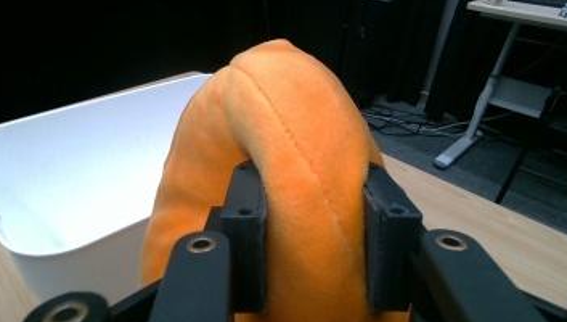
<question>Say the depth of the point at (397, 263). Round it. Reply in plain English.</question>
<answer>The estimated depth of the point at (397, 263) from the camera is 0.07 metres.</answer>
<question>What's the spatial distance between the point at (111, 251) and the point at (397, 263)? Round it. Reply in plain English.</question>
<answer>In the real scene, the point at (111, 251) and the point at (397, 263) are separated by 0.18 metres, point to point.</answer>
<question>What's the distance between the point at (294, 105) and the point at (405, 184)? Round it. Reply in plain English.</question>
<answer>A string stretched from the point at (294, 105) to the point at (405, 184) would measure 0.45 metres.</answer>
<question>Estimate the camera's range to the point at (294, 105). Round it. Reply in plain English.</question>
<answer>Seen from the camera, the point at (294, 105) lies at a depth of 0.08 metres.</answer>
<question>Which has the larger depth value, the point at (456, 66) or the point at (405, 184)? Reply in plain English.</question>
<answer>Between the point at (405, 184) and the point at (456, 66), the one that lies farther from the camera is the point at (456, 66).</answer>
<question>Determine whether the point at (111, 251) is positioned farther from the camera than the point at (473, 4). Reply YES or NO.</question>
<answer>NO</answer>
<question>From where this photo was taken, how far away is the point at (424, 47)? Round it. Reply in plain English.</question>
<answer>The camera's distance to the point at (424, 47) comes out to 2.03 metres.</answer>
